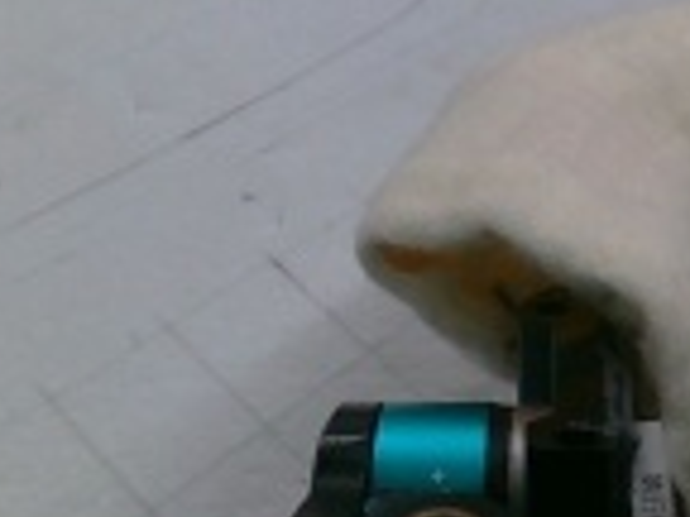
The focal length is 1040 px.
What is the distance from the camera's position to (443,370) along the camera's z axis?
15.9 cm

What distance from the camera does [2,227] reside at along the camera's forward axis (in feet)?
0.592

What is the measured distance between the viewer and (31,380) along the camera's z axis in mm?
161

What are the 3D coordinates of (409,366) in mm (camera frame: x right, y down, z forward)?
(10, 17, 160)

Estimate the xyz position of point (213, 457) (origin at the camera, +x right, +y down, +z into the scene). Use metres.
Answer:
(-0.018, 0.028, 0.151)

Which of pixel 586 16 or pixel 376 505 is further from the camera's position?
pixel 586 16

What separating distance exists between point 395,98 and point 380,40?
1.7cm

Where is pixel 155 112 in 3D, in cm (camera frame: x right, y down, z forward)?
(-3.2, -2.6, 19.8)

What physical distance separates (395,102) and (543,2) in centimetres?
4.6

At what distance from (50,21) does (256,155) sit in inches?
2.11

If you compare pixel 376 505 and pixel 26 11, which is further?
pixel 26 11

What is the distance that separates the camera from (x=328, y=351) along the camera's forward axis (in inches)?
6.39

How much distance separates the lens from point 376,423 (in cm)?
8.8

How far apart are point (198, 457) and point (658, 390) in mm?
76

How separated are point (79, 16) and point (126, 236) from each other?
0.193 ft

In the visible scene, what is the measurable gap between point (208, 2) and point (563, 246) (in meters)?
0.137

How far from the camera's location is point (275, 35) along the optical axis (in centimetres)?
21.2

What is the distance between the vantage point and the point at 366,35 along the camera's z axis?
0.212 metres

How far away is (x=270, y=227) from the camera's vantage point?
0.179m

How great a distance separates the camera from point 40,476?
151 millimetres
